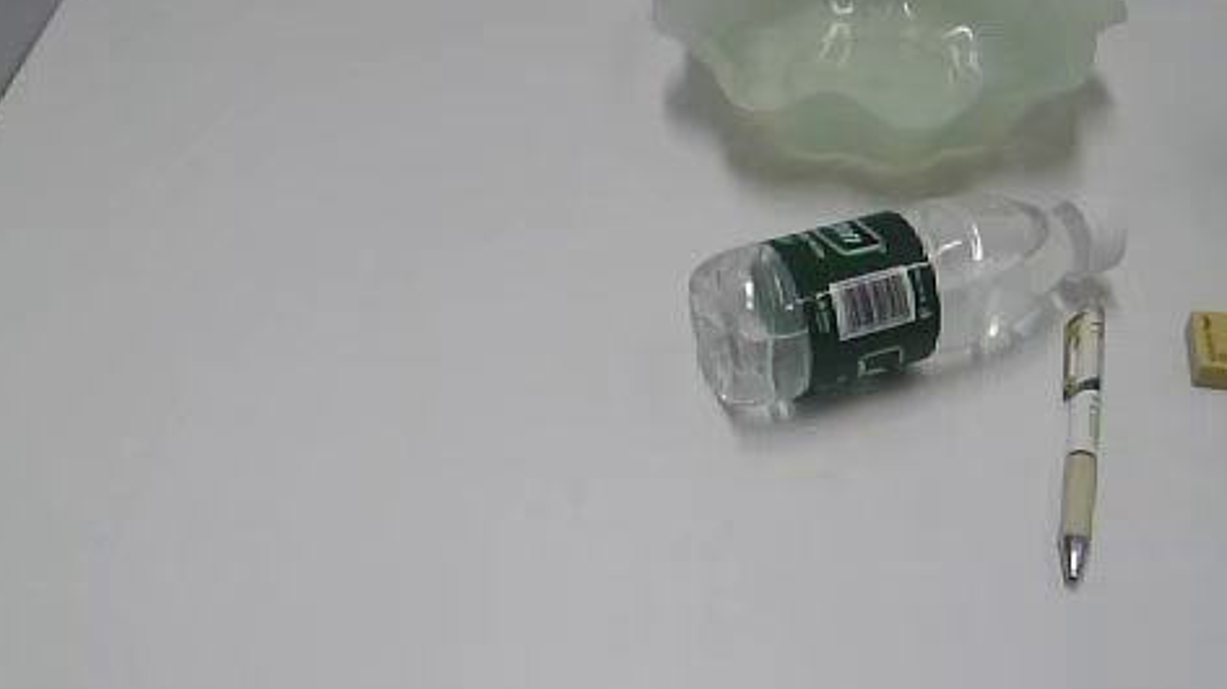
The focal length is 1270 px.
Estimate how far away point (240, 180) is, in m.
0.556
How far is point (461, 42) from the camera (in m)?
0.638
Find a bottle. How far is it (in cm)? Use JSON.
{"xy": [807, 313], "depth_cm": 44.2}
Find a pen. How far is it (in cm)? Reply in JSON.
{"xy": [1082, 336], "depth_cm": 50.5}
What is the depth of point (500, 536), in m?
0.433
